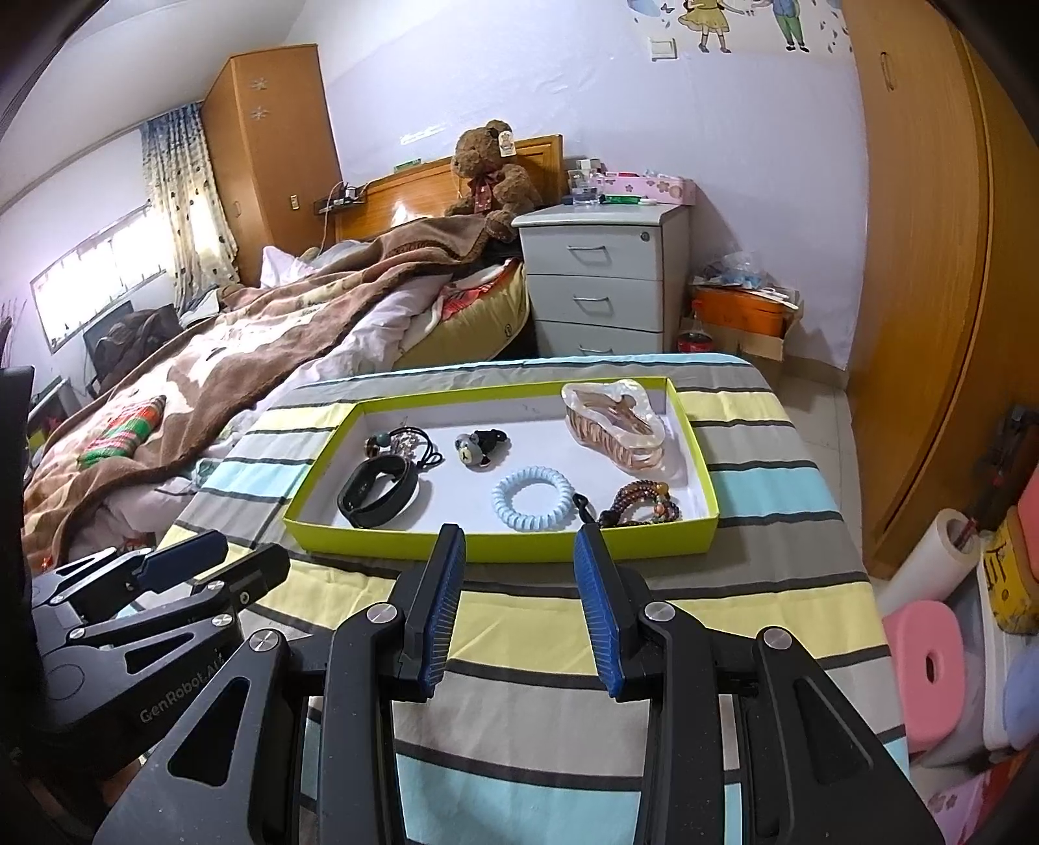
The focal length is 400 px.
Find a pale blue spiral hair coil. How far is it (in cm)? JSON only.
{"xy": [517, 520], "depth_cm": 25.0}
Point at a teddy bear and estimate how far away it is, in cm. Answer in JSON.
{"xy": [503, 192], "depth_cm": 102.1}
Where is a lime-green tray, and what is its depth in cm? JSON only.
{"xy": [452, 494], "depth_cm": 27.9}
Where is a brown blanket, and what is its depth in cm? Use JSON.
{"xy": [214, 371], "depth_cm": 73.0}
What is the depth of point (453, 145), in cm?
138.8
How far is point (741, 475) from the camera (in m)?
0.249
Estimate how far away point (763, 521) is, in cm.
21.5
